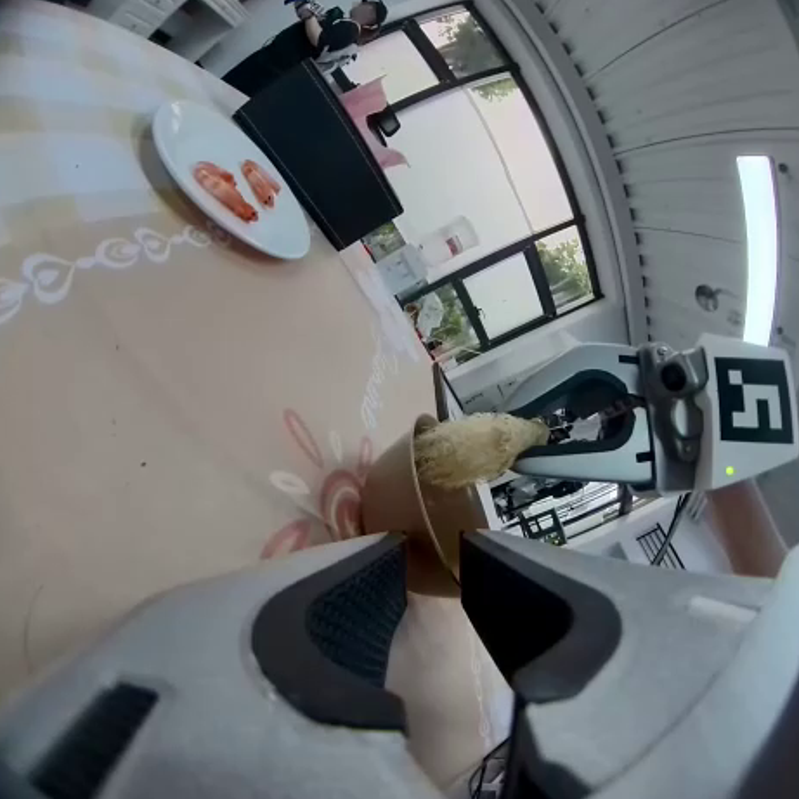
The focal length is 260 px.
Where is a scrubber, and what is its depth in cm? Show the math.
Pixel: (474, 449)
Endpoints: (475, 413), (488, 481)
Apparent size = sqrt((488 - 475)^2 + (481 - 413)^2) = 69 px
True size: about 4.1 cm
Distance from the camera = focal length * true size / apparent size = 260 * 4.1 / 69 = 15.4 cm
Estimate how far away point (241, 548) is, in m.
0.071
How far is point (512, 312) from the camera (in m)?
2.961
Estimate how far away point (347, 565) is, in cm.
7.6
